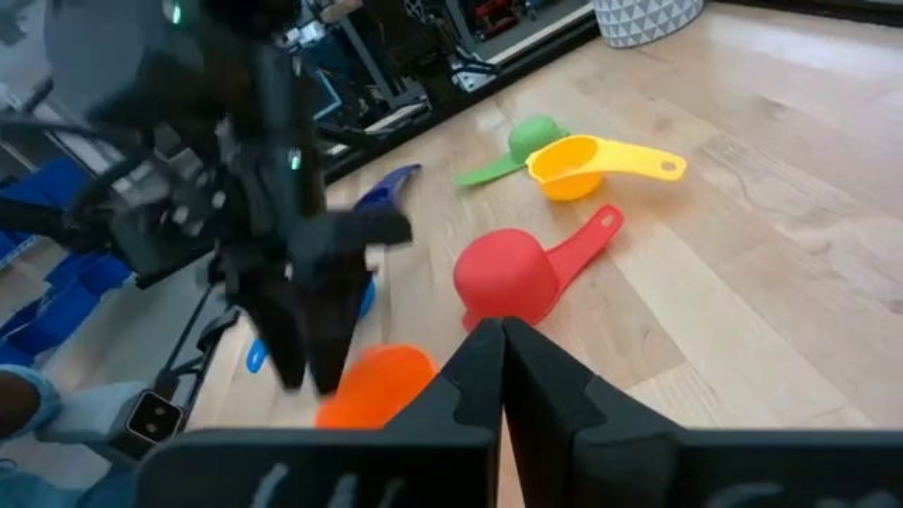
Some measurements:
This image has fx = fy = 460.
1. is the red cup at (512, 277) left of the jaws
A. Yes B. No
B
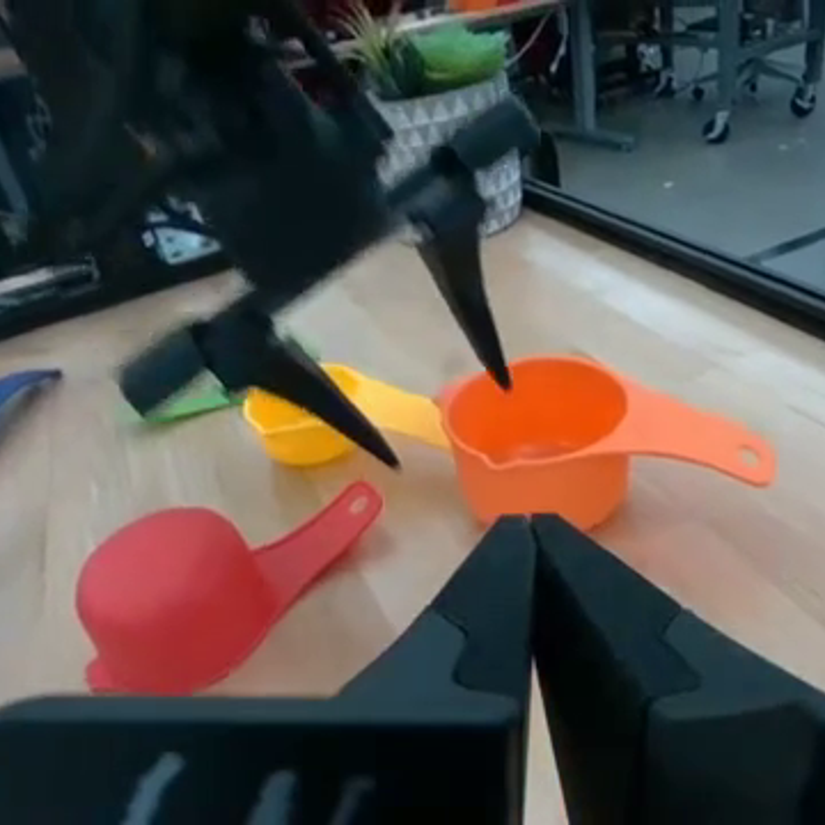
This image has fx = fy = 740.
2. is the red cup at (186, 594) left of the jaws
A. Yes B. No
A
